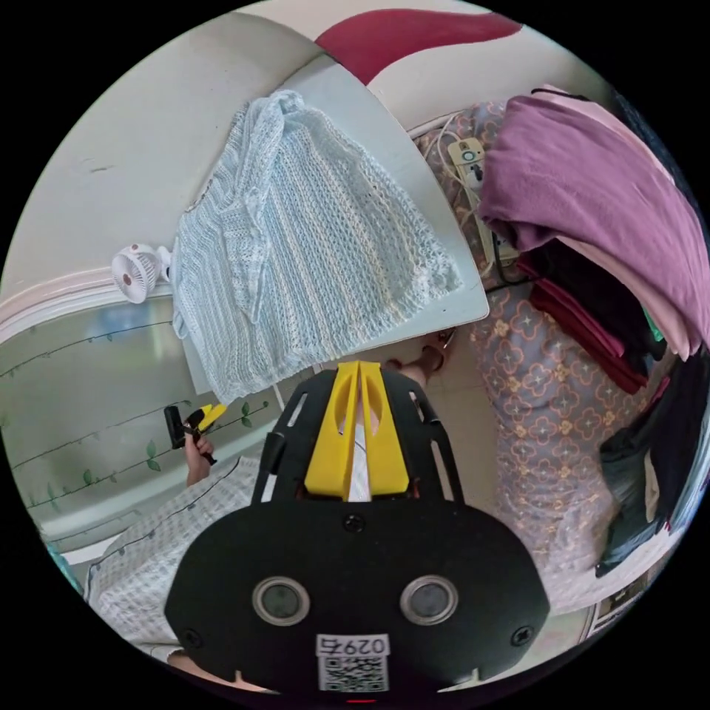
Question: How far does the camera sit from the point at (414, 540)? (in centimetres) A rough figure will do.
Answer: 4 cm

Question: Depth to the point at (413, 465), please. (in centimetres) A rough figure will do.
Answer: 6 cm

Question: Is the point at (438, 511) less than 2 cm from the camera?
Answer: no

Question: Okay, how far behind the point at (358, 544) does the point at (312, 472) sit? (in centimetres) A rough figure will do.
Answer: 2 cm

